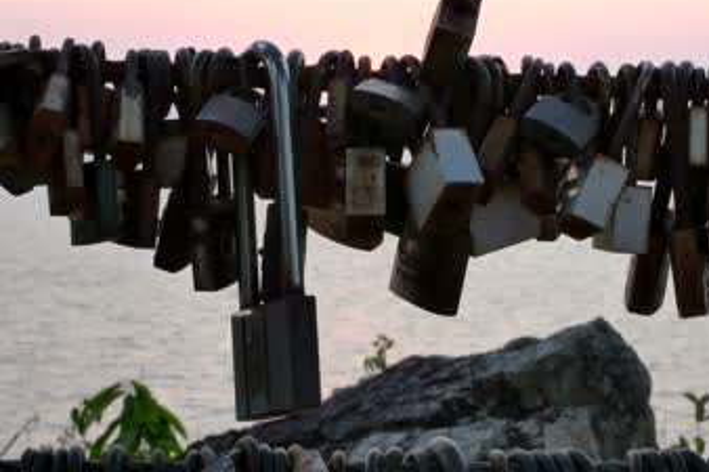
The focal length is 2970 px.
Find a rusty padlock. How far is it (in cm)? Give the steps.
Position in the image: (686, 206)
Endpoints: (672, 63), (697, 315)
Apparent size = √((697 - 672)² + (315 - 63)²) = 253 px
True size ≈ 10.1 cm
Distance from the camera = focal length × true size / apparent size = 2970 × 10.1 / 253 = 118.6 cm
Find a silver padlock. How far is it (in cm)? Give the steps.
Position in the image: (630, 196)
Endpoints: (624, 252), (642, 63)
Apparent size = √((642 - 624)² + (252 - 63)²) = 190 px
True size ≈ 7.5 cm
Distance from the camera = focal length × true size / apparent size = 2970 × 7.5 / 190 = 117.2 cm
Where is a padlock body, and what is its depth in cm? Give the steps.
Position in the image: (275, 357)
Endpoints: (267, 416), (286, 296)
Apparent size = √((286 - 267)² + (416 - 296)²) = 121 px
True size ≈ 4.3 cm
Distance from the camera = focal length × true size / apparent size = 2970 × 4.3 / 121 = 105.5 cm
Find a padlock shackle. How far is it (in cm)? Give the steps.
Position in the image: (284, 156)
Endpoints: (269, 43), (296, 290)
Apparent size = √((296 - 269)² + (290 - 43)²) = 248 px
True size ≈ 9.3 cm
Distance from the camera = focal length × true size / apparent size = 2970 × 9.3 / 248 = 111.4 cm
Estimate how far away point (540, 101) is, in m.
1.15
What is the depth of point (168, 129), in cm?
114.8
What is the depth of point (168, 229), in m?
1.17
